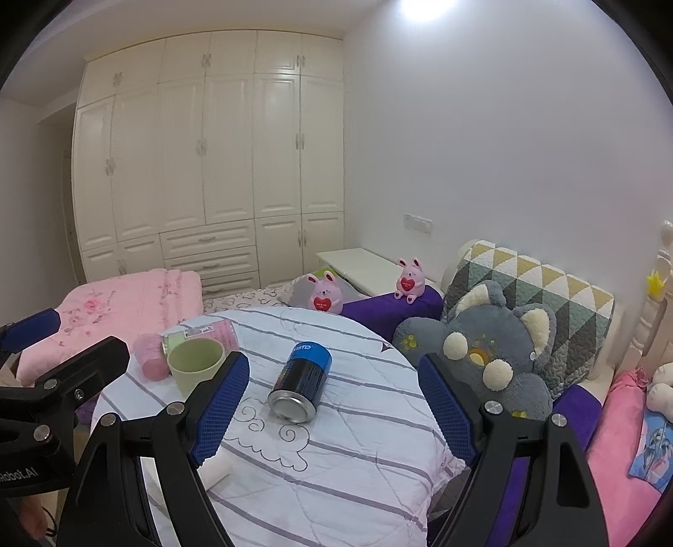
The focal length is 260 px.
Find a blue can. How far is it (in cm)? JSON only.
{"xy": [295, 396], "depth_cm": 29.0}
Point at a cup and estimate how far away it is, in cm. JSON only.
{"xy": [194, 361], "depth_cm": 31.6}
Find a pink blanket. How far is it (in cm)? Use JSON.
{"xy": [127, 306], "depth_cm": 92.2}
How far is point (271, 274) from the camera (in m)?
2.17
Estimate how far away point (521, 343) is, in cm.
58.6
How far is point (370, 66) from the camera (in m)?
1.40
